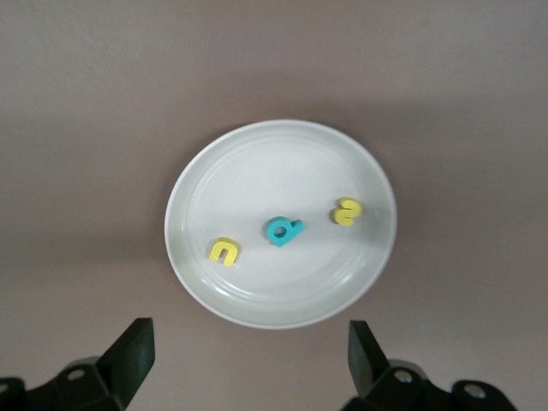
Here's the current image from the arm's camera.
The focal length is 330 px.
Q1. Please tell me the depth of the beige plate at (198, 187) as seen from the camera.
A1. approx. 28.1 cm

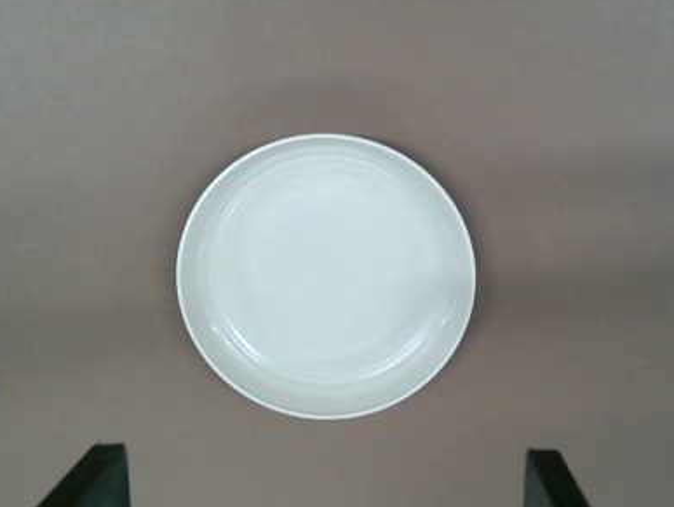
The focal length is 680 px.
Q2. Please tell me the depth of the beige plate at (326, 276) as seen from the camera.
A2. approx. 47.3 cm

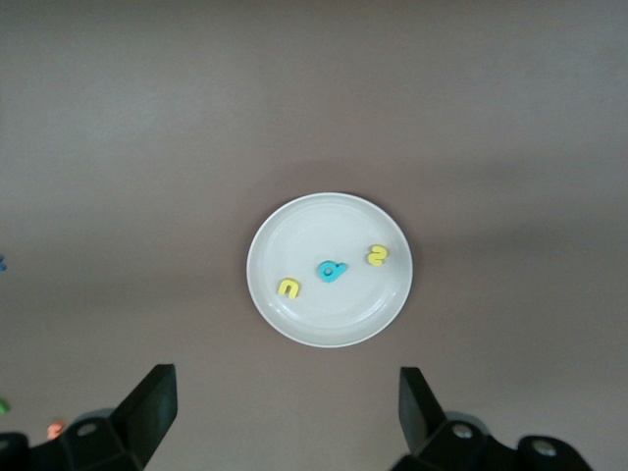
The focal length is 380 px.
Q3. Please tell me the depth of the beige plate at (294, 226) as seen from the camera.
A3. approx. 46.4 cm

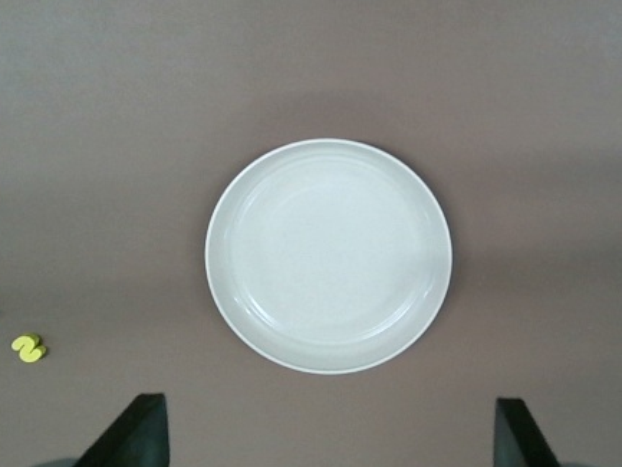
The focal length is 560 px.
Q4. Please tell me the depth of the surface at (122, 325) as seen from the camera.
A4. approx. 51.0 cm

